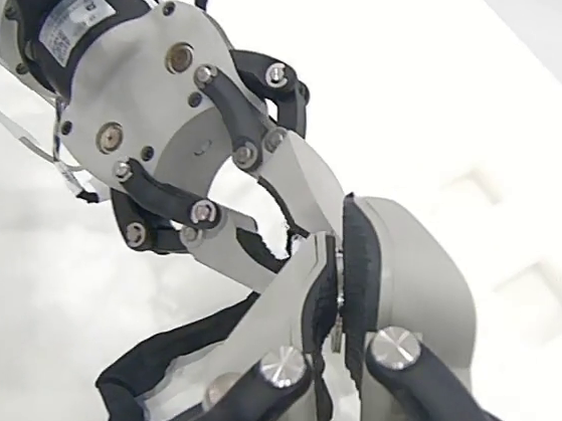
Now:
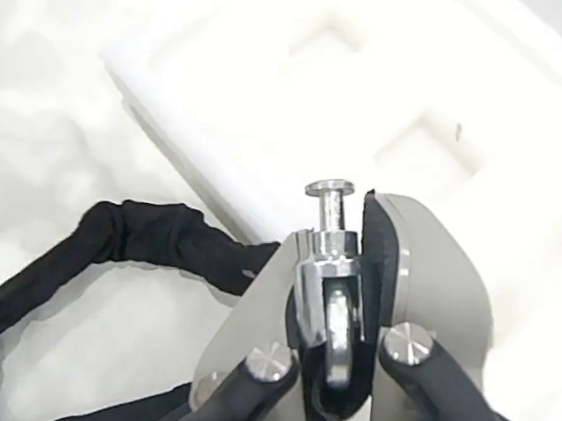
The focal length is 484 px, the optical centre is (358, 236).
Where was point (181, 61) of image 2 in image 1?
[358, 186]
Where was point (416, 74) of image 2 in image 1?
[540, 225]
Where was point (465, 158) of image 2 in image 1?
out of view
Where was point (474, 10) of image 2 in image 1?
out of view
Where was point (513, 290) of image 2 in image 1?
out of view
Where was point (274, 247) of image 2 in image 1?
hidden
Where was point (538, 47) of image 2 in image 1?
out of view
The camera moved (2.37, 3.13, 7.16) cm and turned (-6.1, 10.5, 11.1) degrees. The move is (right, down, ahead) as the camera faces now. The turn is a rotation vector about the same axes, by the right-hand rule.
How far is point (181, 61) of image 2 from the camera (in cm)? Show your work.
Match in image 1: (358, 186)
Lens distortion: small
With the camera's turn undone = (358, 186) rotated by (6.1, -10.5, -11.1) degrees = (253, 142)
Disparity in y = 142 - 61 = 81 px
Pixels from centre = 142 - 236 = -94 px
Depth = (focal length * move down - pixels from centre * move ahead) / disparity = (484 * 3.13 - (-94) * 7.16) / 81 = (1514.92 - (-673.04)) / 81 = 2187.96 / 81 = 27.0 cm
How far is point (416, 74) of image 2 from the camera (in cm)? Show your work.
Match in image 1: (540, 225)
Lens distortion: small
With the camera's turn undone = (540, 225) rotated by (6.1, -10.5, -11.1) degrees = (436, 150)
Disparity in y = 150 - 74 = 76 px
Pixels from centre = 150 - 236 = -86 px
Depth = (focal length * move down - pixels from centre * move ahead) / disparity = (484 * 3.13 - (-86) * 7.16) / 76 = (1514.92 - (-615.76)) / 76 = 2130.68 / 76 = 28.0 cm
